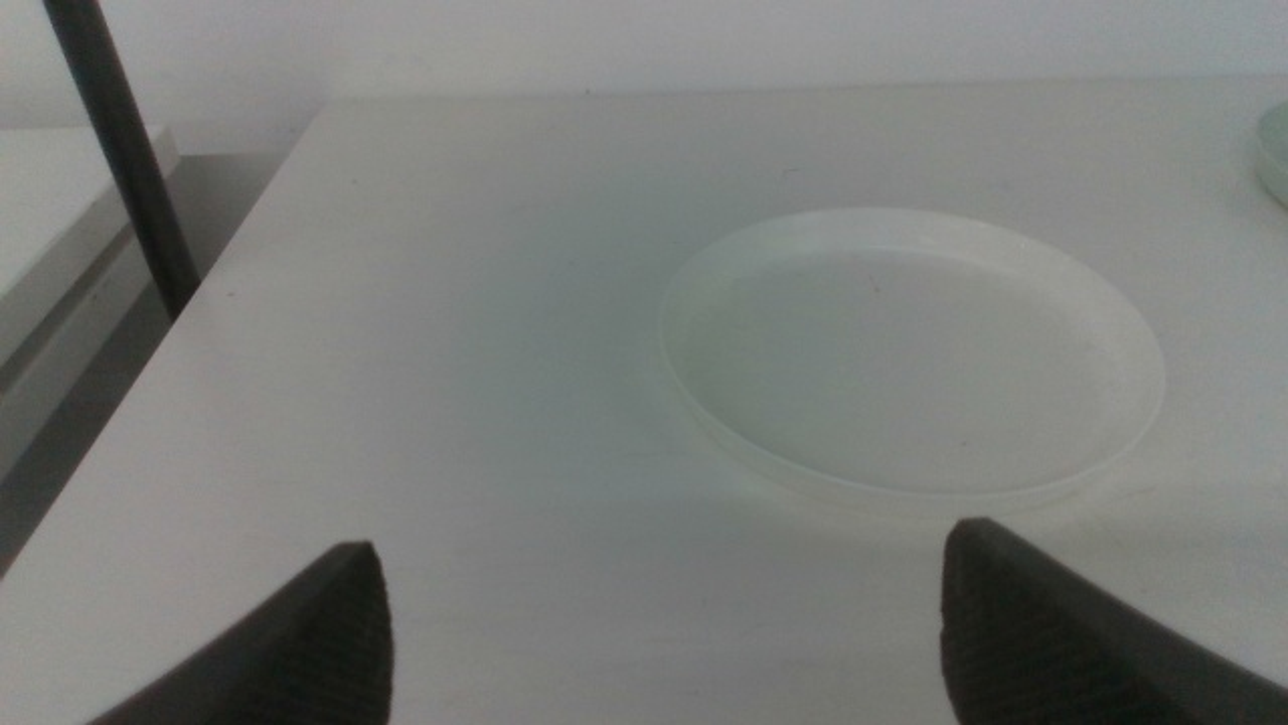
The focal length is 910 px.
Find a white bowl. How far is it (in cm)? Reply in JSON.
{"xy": [916, 365], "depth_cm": 36.5}
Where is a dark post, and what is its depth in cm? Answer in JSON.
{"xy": [123, 141], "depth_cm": 38.2}
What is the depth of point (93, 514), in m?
0.32
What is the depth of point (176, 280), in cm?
42.3
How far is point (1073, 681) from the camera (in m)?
0.09
